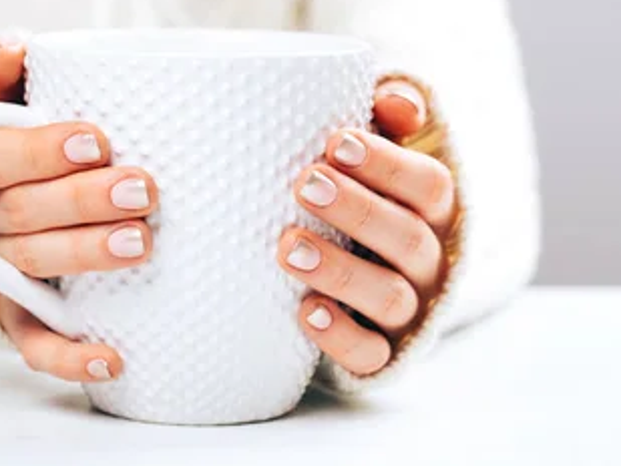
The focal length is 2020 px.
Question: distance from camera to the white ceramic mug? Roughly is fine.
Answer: 56 centimeters

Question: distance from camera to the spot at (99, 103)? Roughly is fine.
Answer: 57 centimeters

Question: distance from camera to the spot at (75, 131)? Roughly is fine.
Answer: 57 centimeters

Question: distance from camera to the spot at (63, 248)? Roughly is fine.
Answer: 58 centimeters

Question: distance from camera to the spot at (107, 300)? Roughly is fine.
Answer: 58 centimeters

